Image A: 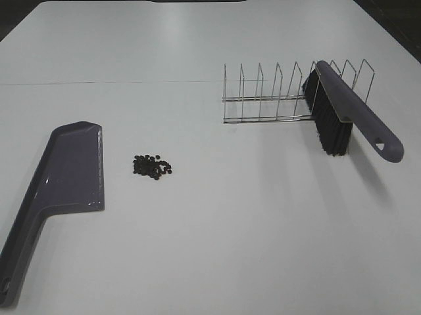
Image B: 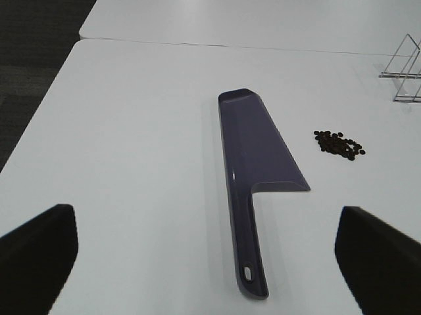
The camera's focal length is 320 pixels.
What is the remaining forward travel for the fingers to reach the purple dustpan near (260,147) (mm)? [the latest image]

Approximately 338 mm.

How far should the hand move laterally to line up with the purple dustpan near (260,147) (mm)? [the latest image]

79 mm to the right.

